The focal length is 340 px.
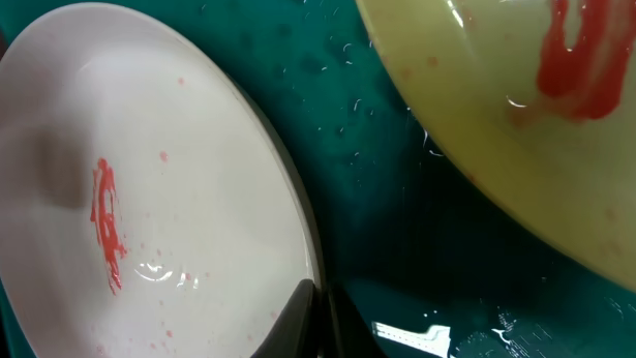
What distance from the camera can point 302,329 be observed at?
66mm

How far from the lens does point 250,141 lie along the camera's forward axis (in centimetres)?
11.6

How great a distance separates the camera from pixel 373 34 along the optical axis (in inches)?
3.70

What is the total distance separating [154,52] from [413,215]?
0.111 metres

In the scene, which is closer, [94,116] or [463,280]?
[463,280]

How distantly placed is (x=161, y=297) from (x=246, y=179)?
7.7 cm

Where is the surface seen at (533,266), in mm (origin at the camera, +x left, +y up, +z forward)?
(-57, -23, 88)

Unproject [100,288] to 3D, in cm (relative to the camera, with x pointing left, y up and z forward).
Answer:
(11.0, -5.5, 17.0)

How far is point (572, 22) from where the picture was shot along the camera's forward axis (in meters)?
0.072

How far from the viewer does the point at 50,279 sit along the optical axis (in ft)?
0.602

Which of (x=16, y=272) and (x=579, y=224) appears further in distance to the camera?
(x=16, y=272)

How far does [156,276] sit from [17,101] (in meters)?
0.107

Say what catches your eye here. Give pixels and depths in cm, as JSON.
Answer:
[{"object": "cream plate", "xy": [158, 199], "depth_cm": 14.1}]

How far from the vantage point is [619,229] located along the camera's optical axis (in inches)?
3.06

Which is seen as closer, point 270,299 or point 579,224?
point 579,224

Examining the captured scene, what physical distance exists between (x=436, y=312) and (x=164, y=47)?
13.1 cm

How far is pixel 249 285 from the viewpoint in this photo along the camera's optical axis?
0.128 m

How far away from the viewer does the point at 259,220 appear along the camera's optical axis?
0.121 metres
